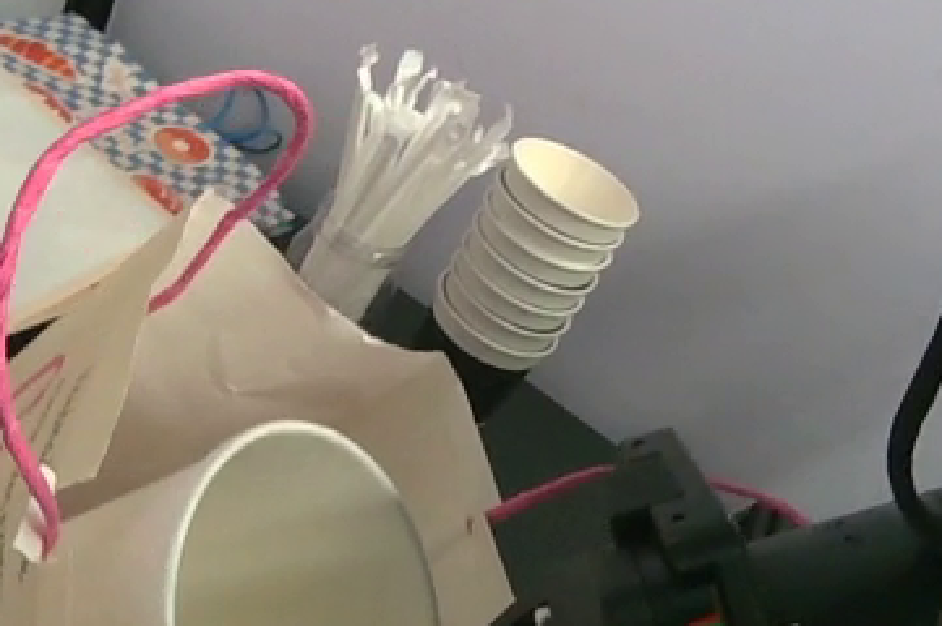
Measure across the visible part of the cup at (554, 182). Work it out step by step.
Real span: about 8.1 cm
Edges: (513, 158), (629, 228)
Span in the image = sqrt((629 - 513)^2 + (228 - 158)^2) = 135 px
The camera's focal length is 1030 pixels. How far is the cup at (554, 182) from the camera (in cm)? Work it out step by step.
Distance from the camera = focal length * real span / span in the image = 1030 * 8.1 / 135 = 61.8 cm
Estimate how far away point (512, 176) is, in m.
0.61
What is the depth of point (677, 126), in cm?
76.5
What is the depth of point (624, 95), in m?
0.77
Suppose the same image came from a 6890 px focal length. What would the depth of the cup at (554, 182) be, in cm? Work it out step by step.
Distance from the camera = focal length * real span / span in the image = 6890 * 8.1 / 135 = 413.4 cm
